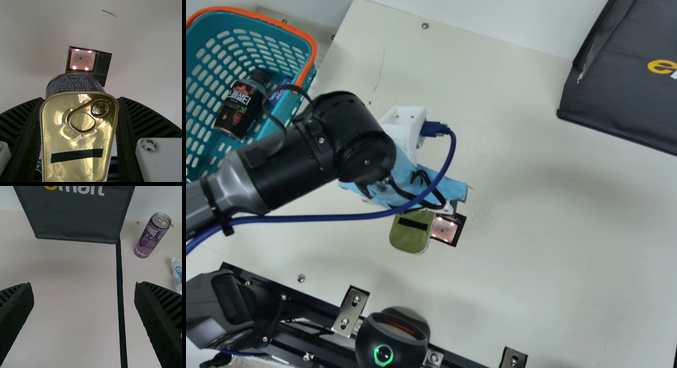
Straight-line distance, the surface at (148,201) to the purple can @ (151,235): 19.8 centimeters.
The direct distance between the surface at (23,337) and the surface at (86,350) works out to 17.1 centimeters.
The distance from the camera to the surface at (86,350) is 39.1 centimeters.
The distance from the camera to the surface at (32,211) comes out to 43.1 centimeters.
